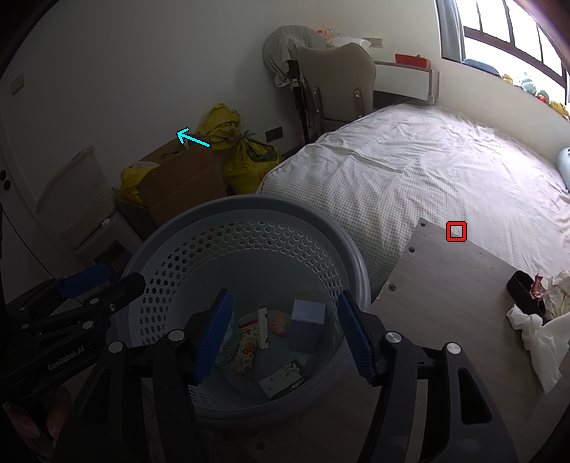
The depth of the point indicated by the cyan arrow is 101 centimeters.
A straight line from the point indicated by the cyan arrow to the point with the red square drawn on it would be 129 centimeters long.
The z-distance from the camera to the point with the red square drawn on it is 33 centimeters.
